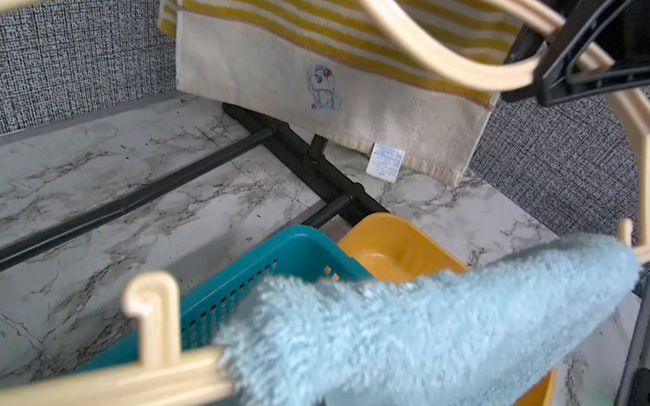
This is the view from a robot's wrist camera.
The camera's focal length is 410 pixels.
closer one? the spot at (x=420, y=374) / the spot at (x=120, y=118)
The spot at (x=420, y=374)
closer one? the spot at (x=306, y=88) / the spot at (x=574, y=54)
The spot at (x=574, y=54)
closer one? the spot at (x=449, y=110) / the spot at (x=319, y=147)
The spot at (x=449, y=110)
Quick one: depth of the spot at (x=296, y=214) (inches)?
Roughly 21.7 in
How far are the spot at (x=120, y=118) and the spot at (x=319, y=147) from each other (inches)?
Roughly 11.3 in
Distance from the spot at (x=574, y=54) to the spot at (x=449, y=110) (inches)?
Roughly 9.5 in
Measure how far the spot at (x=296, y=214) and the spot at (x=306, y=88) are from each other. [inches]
Roughly 7.1 in
